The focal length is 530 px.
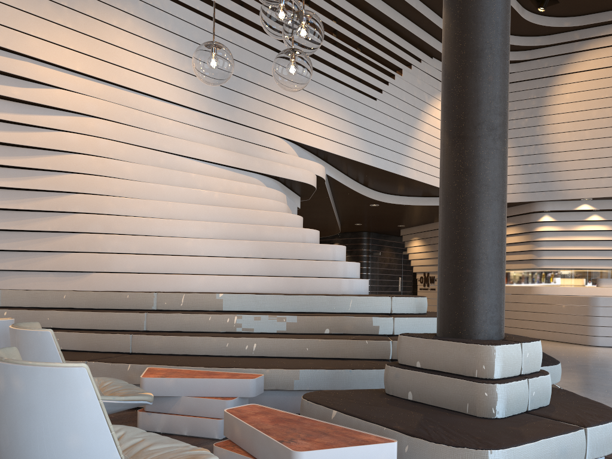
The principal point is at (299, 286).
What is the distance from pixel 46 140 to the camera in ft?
15.3

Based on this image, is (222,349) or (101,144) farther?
(101,144)

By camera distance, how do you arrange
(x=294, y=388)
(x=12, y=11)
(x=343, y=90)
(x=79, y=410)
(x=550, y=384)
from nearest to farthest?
(x=79, y=410)
(x=550, y=384)
(x=294, y=388)
(x=12, y=11)
(x=343, y=90)

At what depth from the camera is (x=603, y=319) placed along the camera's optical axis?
9507 millimetres

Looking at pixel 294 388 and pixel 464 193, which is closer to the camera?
pixel 464 193

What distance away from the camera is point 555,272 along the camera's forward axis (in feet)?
35.9

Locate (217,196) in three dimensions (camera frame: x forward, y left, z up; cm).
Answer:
(562, 88, 96)

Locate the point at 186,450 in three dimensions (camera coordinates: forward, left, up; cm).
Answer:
(194, 42, -60)

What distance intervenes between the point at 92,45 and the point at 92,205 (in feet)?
4.82

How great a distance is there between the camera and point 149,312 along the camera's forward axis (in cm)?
469

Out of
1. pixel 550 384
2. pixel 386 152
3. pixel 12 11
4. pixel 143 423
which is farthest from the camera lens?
pixel 386 152

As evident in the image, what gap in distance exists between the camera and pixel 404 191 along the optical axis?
10.3 metres

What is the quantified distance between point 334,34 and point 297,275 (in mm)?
4214

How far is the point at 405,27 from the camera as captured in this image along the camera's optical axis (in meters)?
8.57

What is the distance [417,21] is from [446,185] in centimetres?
697

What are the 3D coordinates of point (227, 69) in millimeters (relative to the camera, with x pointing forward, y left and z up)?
(2095, 288, 865)

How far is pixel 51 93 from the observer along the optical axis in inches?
182

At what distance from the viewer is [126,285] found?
193 inches

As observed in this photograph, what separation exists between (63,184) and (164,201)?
2.98 feet

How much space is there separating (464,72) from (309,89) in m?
4.48

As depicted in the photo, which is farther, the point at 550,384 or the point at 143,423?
the point at 143,423

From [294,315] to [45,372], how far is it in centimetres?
334

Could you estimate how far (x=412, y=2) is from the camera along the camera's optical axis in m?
8.22
